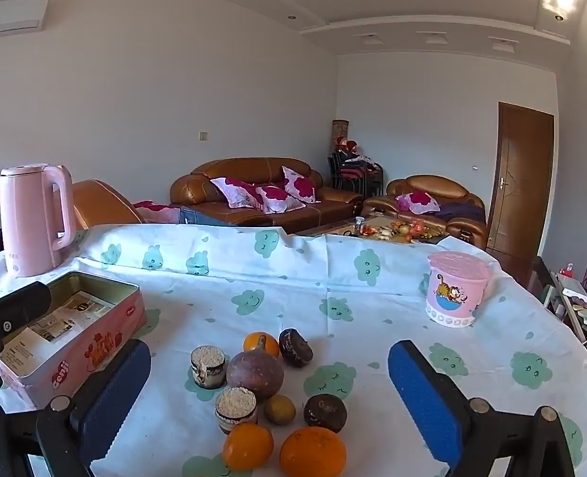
Input: Does the spot at 276,56 appear deeper in the image than the spot at 282,305? True or false?
Output: true
Input: Is the separation between the spot at 423,135 and the camera under 1.6 m? True or false?
Output: false
Input: What is the distance between the spot at 229,261 and the spot at 282,305, measured point to point? Use meters.
Output: 0.133
Input: Work out how far the spot at 229,261 is from the camera's viewpoint. Use meters.
Output: 0.477
Input: The spot at 174,422 or the spot at 87,46: which one is farther away from the camera?
Output: spot at 87,46
Input: Could you estimate how far the spot at 423,250 is from the camera? Use meters.
Output: 0.493
